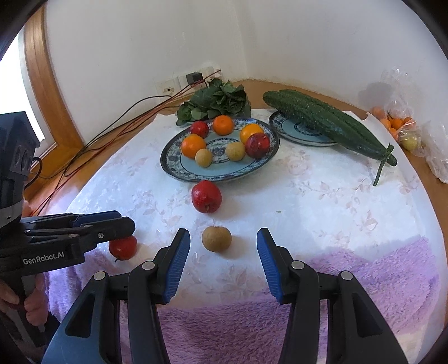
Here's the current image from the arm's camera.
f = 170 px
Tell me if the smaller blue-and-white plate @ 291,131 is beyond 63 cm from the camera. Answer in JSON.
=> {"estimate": false}
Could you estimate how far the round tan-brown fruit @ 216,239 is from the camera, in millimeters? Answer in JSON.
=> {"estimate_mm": 136}
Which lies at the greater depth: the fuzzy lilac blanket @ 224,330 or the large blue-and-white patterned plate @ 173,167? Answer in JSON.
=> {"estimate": "large blue-and-white patterned plate"}
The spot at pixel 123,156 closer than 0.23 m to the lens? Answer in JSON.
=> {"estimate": false}
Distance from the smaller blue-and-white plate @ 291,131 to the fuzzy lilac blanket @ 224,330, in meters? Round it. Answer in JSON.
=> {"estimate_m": 0.28}
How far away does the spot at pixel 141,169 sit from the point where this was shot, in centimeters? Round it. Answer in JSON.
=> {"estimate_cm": 26}
